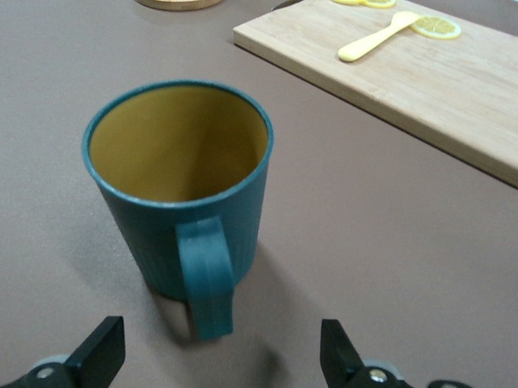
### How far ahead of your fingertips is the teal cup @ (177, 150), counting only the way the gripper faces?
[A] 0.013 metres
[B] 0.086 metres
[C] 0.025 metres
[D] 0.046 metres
D

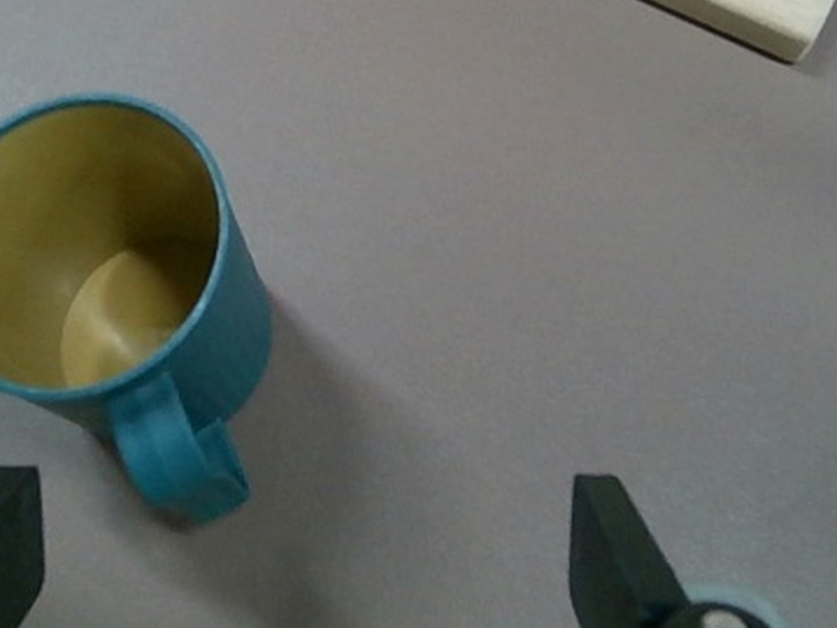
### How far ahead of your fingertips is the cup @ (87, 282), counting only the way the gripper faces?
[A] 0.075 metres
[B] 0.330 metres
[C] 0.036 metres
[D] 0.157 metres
D

